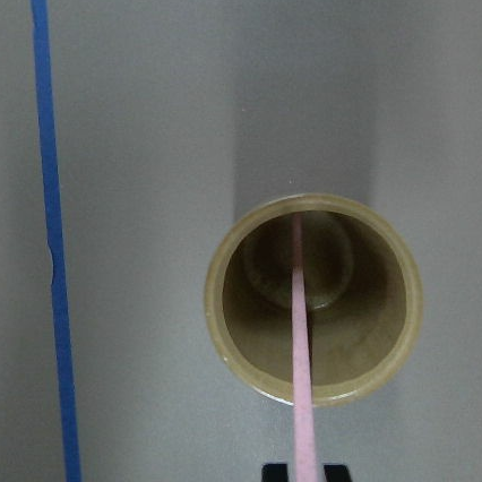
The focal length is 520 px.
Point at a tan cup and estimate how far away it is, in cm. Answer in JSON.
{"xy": [362, 273], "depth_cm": 28.1}
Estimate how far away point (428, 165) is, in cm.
31.5
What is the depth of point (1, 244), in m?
0.328
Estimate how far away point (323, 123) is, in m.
0.316
